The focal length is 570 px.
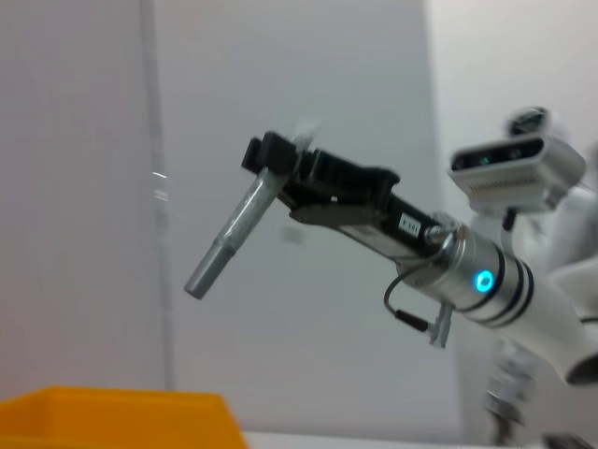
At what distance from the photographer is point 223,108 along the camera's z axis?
804 millimetres

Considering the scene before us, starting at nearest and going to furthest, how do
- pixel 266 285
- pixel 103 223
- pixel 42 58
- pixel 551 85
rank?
pixel 42 58 → pixel 103 223 → pixel 266 285 → pixel 551 85

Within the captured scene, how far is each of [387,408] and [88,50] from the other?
1.918 ft

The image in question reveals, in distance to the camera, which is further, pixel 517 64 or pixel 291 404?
pixel 517 64

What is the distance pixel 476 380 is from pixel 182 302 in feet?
5.953

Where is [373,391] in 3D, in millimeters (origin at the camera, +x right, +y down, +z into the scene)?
(105, 215, 744)

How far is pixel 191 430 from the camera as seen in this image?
485 mm

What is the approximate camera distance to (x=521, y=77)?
2.281 metres

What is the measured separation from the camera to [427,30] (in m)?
0.731

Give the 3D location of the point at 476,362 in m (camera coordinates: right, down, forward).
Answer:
(0.738, 0.548, 2.313)

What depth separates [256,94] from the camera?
0.790 meters

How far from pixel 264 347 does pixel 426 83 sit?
0.411 metres

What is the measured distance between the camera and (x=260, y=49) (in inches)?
31.05

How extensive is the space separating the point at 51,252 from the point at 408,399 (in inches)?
18.34

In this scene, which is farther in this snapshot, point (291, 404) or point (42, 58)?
point (291, 404)

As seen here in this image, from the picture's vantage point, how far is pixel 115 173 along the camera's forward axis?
2.396 ft

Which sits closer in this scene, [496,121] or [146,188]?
[146,188]

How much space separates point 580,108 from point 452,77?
0.501 meters

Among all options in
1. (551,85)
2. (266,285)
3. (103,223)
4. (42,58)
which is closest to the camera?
(42,58)

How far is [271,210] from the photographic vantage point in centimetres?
78.5

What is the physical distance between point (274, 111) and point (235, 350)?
1.101 ft

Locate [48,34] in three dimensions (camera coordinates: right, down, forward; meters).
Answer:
(-0.272, -0.214, 0.640)

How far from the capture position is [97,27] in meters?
0.722
